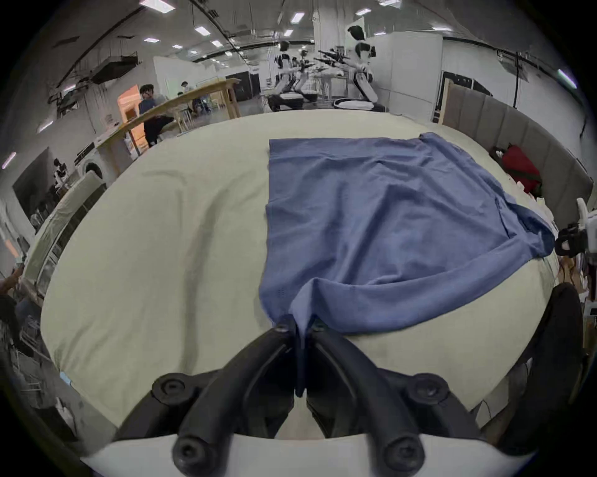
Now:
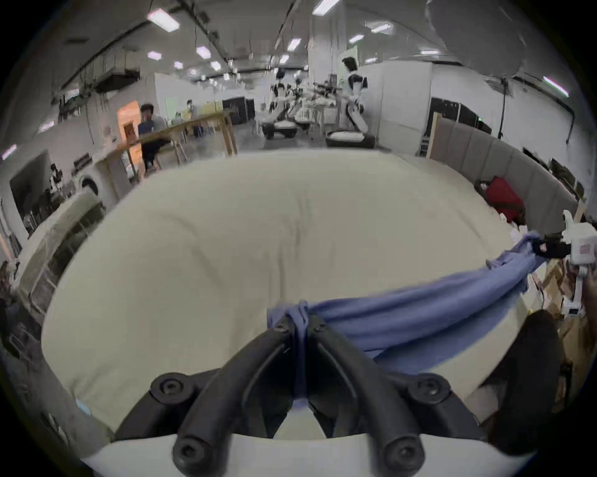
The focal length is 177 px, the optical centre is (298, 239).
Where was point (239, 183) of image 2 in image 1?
[240, 136]
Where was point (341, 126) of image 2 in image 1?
[350, 96]
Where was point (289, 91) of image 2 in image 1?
[294, 63]
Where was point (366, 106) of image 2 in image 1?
[375, 76]
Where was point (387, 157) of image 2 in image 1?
[398, 118]
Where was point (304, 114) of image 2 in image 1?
[311, 86]
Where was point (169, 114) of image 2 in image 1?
[171, 93]
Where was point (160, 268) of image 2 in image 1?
[148, 213]
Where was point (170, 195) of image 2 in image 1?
[169, 155]
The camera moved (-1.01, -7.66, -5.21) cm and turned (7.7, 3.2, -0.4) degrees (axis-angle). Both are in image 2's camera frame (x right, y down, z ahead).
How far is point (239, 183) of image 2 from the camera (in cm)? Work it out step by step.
In image 1: (240, 136)
Lens distortion: too large to triangulate
Estimated depth ≈ 58.2 cm
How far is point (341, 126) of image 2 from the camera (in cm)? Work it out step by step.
In image 1: (350, 96)
Lens distortion: too large to triangulate
Estimated depth ≈ 380.4 cm
